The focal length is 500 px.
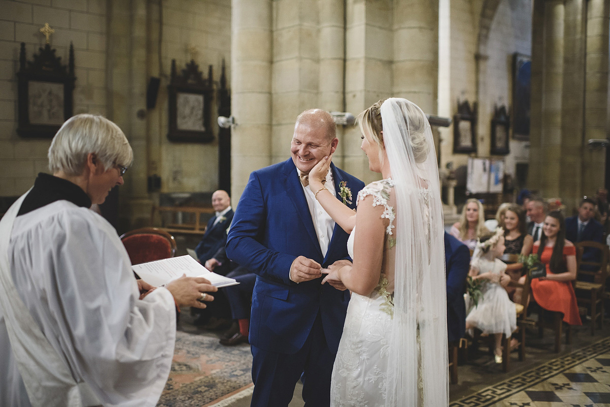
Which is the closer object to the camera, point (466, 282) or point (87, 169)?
point (87, 169)

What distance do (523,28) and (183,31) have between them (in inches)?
397

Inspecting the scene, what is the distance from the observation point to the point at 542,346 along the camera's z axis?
4.82 m

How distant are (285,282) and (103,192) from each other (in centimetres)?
93

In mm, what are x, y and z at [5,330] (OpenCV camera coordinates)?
(-878, 373, 1479)

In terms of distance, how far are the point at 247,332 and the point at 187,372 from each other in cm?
86

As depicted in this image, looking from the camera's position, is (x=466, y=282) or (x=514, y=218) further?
(x=514, y=218)

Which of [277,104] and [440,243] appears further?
[277,104]

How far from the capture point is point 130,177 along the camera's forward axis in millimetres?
9531

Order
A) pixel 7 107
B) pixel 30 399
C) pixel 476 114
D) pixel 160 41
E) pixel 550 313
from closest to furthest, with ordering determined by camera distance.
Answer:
1. pixel 30 399
2. pixel 550 313
3. pixel 7 107
4. pixel 160 41
5. pixel 476 114

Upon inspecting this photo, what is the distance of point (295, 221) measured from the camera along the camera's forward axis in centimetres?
229

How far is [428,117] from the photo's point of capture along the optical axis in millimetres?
4668

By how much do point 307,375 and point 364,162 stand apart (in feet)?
9.55

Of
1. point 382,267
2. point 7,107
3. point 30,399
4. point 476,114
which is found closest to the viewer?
point 30,399

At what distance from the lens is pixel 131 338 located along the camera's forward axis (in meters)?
1.47

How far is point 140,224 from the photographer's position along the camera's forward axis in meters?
9.62

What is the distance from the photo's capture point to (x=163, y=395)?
350 centimetres

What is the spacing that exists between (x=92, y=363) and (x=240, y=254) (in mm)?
902

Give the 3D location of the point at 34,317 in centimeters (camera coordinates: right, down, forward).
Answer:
(-77, 32, 143)

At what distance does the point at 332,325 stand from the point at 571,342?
371 cm

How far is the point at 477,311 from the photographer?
4.25 metres

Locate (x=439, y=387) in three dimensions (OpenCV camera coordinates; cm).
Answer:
(54, 73, 201)

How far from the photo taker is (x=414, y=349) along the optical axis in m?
1.95
